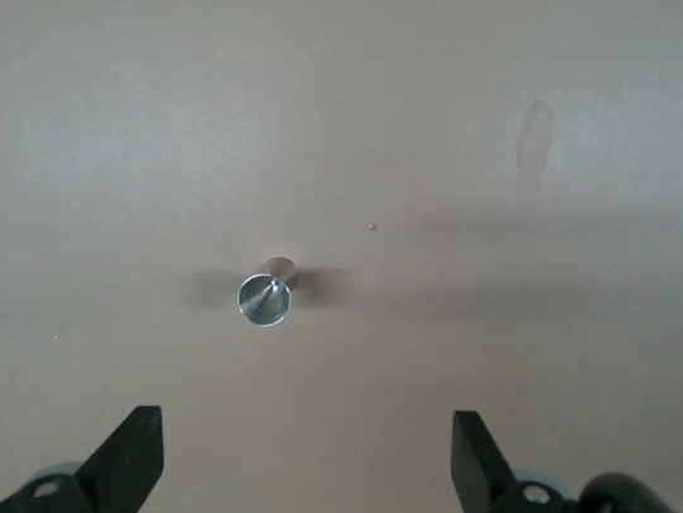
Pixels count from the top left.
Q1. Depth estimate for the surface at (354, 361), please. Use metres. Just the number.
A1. 0.580

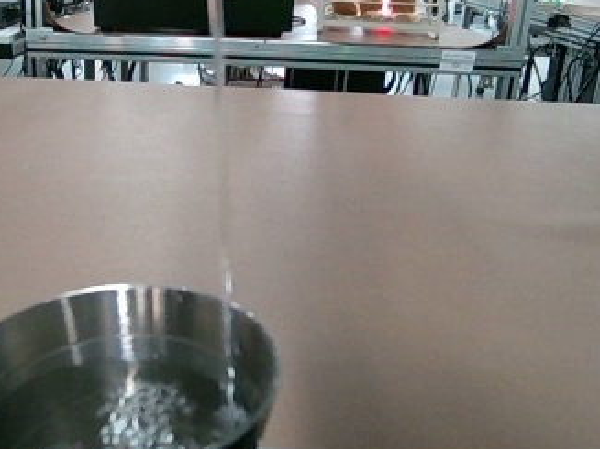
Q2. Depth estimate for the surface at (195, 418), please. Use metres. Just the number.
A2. 0.158

